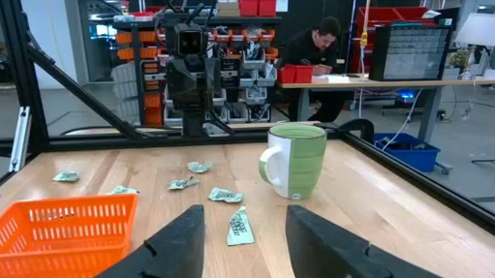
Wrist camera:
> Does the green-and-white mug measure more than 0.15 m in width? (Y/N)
N.
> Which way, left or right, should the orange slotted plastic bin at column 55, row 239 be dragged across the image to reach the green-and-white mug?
right
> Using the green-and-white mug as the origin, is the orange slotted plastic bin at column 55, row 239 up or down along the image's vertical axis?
down
